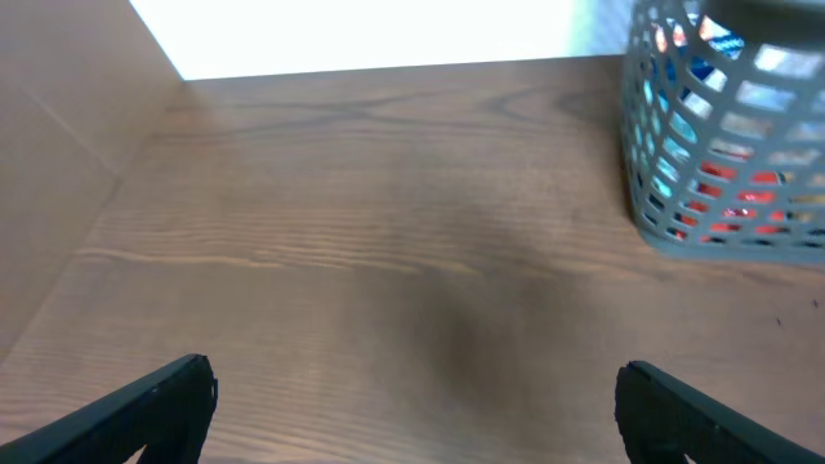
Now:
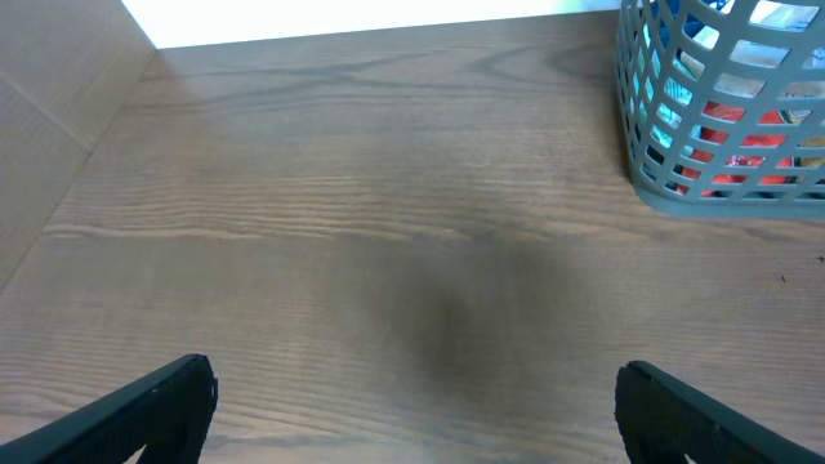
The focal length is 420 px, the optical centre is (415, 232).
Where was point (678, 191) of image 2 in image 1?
[678, 236]
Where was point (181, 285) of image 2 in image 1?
[204, 310]
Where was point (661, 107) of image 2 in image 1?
[661, 161]
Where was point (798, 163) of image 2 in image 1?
[790, 216]
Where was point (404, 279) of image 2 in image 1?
[417, 311]
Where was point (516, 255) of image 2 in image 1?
[524, 291]
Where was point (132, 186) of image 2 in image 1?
[158, 212]
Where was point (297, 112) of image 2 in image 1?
[316, 146]
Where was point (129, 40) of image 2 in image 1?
[160, 73]
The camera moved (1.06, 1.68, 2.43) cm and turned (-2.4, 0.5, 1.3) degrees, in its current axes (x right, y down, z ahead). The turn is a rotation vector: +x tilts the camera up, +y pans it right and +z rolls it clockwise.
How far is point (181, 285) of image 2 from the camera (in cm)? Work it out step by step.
In image 1: (204, 310)
Lens distortion: small
Without the rotation = (204, 310) rotated by (2.4, -0.5, -1.3) degrees = (203, 297)
Shift in x = 203 − 181 = 22 px
Pixels from centre = 203 − 415 = -212 px
Depth = (focal length × move right − pixels from centre × move ahead) / shift = (420 × 1.06 − (-212) × 2.43) / 22 = (445.2 − (-515.16)) / 22 = 960.36 / 22 = 43.7 cm
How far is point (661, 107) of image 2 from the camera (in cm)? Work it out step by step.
In image 1: (661, 161)
Lens distortion: small
Without the rotation = (661, 161) rotated by (2.4, -0.5, -1.3) degrees = (656, 138)
Shift in y = 138 − 107 = 31 px
Pixels from centre = 138 − 232 = -94 px
Depth = (focal length × move down − pixels from centre × move ahead) / shift = (420 × 1.68 − (-94) × 2.43) / 31 = (705.6 − (-228.42)) / 31 = 934.02 / 31 = 30.1 cm
